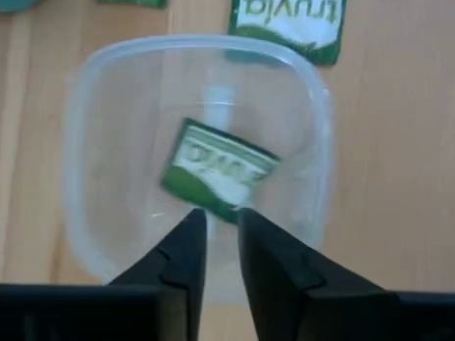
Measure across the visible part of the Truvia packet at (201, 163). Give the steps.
Real size ≈ 4.2 cm
Opposite edges: (173, 150), (253, 189)
Apparent size = √((253 − 173)² + (189 − 150)²) = 89 px
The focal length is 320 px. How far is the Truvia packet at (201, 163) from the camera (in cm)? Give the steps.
Distance = focal length × real size ÷ apparent size = 320 × 4.2 ÷ 89 = 15.1 cm
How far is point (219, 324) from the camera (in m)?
0.157
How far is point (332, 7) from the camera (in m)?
0.144
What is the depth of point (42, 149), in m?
0.179
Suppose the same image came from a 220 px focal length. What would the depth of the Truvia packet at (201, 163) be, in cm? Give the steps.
Distance = focal length × real size ÷ apparent size = 220 × 4.2 ÷ 89 = 10.4 cm
